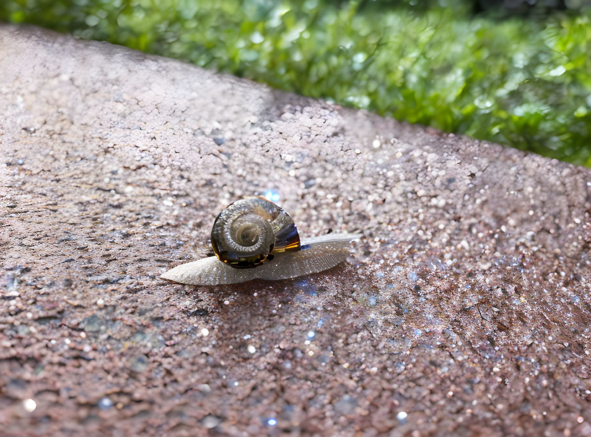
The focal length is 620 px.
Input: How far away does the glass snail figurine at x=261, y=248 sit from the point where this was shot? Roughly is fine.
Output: It's 151 millimeters away.
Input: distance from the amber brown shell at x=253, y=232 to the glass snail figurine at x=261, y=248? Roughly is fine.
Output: approx 4 millimeters
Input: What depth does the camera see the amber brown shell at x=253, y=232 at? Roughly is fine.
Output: It's about 150 millimeters away.
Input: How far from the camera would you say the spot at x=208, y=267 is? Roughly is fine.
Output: Close to 153 millimeters.
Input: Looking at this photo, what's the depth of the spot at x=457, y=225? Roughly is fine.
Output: That's 182 millimeters.
